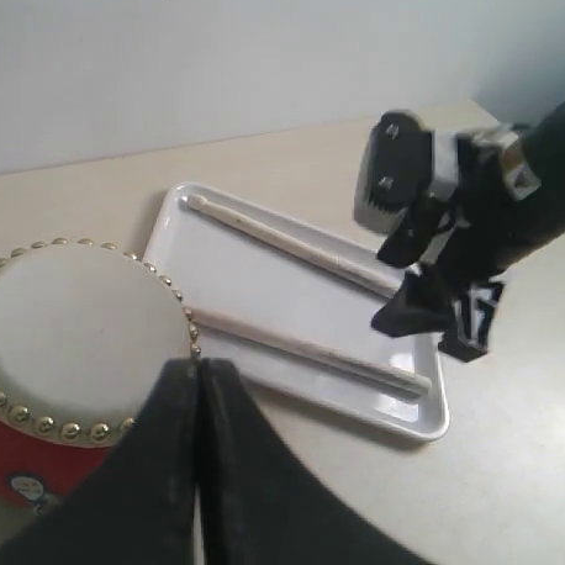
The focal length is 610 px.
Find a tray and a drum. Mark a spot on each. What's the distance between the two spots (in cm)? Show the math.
Tray: at (230, 274), depth ~ 52.5 cm
Drum: at (62, 336), depth ~ 30.4 cm
Difference in the image plane ~ 9.7 cm
Depth difference = 52.5 - 30.4 = 22.1 cm
Total distance = sqrt(difference in the image plane**2 + depth difference**2) = sqrt(9.7**2 + 22.1**2) = 24.1 cm
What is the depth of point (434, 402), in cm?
49.2
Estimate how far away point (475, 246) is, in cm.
33.8
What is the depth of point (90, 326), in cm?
31.4
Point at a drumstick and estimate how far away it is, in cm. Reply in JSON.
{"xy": [411, 383], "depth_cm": 49.5}
